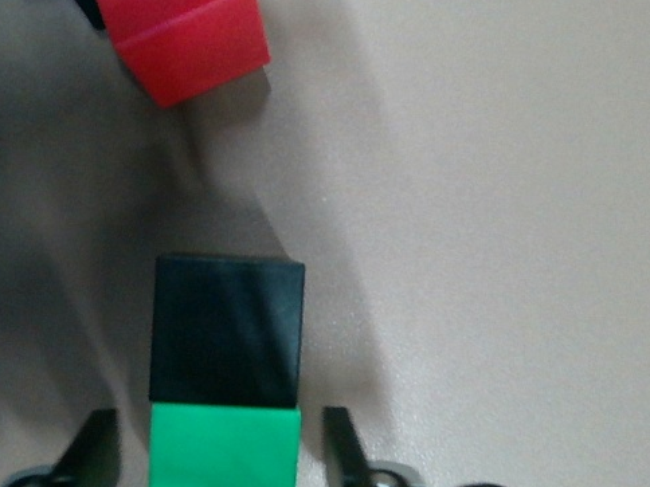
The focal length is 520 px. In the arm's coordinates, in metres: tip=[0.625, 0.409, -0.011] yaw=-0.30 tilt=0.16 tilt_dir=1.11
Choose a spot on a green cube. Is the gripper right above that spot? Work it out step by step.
Green cube: pixel (223, 482)
Going straight down, the gripper lands at: (220, 429)
Error right in the picture ≈ 0.003 m
Error up in the picture ≈ 0.005 m (measured in the arm's xy plane; from this camera angle, the point appears below the landing spot)
Picture right, in the arm's axes = (cos(yaw), sin(yaw)) = (cos(-0.30), sin(-0.30)) = (0.955, -0.296)
Picture up, in the arm's axes = (-sin(yaw), cos(yaw)) = (0.296, 0.955)
Move = error right · picture right + error up · picture up = 0.003 · (0.955, -0.296) + 0.005 · (0.296, 0.955) = (0.004, 0.004) m
Goal = tip + move = (0.625, 0.409) + (0.004, 0.004) = (0.629, 0.413) m
Distance to move = √(0.004² + 0.004²) = 0.006 m
Lined up (within 0.02 m)? 0.006 < 0.02, so yes
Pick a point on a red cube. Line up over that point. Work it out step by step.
Red cube: pixel (175, 0)
Going straight down, the gripper lands at: (220, 429)
Error right in the picture ≈ -0.007 m
Error up in the picture ≈ 0.112 m
Picture right, in the arm's axes = (cos(yaw), sin(yaw)) = (cos(-0.30), sin(-0.30)) = (0.955, -0.296)
Picture up, in the arm's axes = (-sin(yaw), cos(yaw)) = (0.296, 0.955)
Move = error right · picture right + error up · picture up = -0.007 · (0.955, -0.296) + 0.112 · (0.296, 0.955) = (0.026, 0.109) m
Goal = tip + move = (0.625, 0.409) + (0.026, 0.109) = (0.651, 0.518) m
Distance to move = √(0.026² + 0.109²) = 0.112 m
Lined up already (within 0.02 m)? 0.112 ≥ 0.02, so no
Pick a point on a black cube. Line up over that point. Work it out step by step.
Black cube: pixel (226, 328)
Going straight down, the gripper lands at: (220, 429)
Error right in the picture ≈ 0.003 m
Error up in the picture ≈ 0.039 m
Picture right, in the arm's axes = (cos(yaw), sin(yaw)) = (cos(-0.30), sin(-0.30)) = (0.955, -0.296)
Picture up, in the arm's axes = (-sin(yaw), cos(yaw)) = (0.296, 0.955)
Move = error right · picture right + error up · picture up = 0.003 · (0.955, -0.296) + 0.039 · (0.296, 0.955) = (0.014, 0.036) m
Goal = tip + move = (0.625, 0.409) + (0.014, 0.036) = (0.639, 0.445) m
Distance to move = √(0.014² + 0.036²) = 0.039 m
Lined up already (within 0.02 m)? 0.039 ≥ 0.02, so no
